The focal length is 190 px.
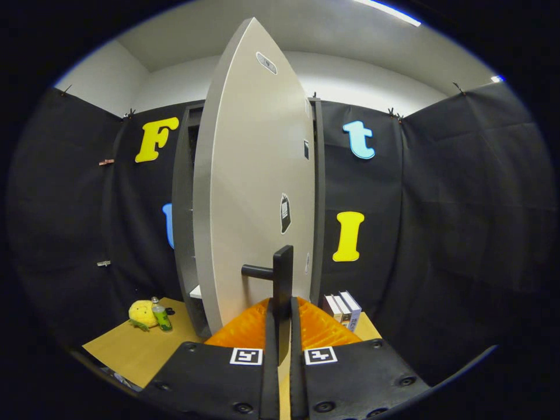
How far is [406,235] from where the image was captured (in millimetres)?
851

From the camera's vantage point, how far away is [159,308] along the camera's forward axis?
0.546m

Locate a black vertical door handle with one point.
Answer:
(283, 274)

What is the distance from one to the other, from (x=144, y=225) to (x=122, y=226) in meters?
0.177

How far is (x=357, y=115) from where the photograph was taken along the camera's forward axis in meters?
0.883

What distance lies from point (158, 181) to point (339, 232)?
0.941 m

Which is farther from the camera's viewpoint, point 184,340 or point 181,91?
point 181,91

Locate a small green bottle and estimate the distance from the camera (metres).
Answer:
(161, 318), 0.533 metres

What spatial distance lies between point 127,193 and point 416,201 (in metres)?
1.558

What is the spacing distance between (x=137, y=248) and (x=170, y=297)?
353 mm

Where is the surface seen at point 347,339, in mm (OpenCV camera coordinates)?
(33, 73, 69)

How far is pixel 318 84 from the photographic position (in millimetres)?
904

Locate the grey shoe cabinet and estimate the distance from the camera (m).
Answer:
(182,233), 0.474 m

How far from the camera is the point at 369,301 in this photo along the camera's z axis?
86.5 centimetres

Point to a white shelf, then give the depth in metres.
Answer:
(195,291), 0.476 metres

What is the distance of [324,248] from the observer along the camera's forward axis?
866 mm

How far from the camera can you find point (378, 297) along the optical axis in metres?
0.864

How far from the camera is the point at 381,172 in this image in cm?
88.0

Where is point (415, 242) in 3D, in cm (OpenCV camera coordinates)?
(70.2, 18.9, 80.3)

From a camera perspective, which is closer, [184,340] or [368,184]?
[184,340]
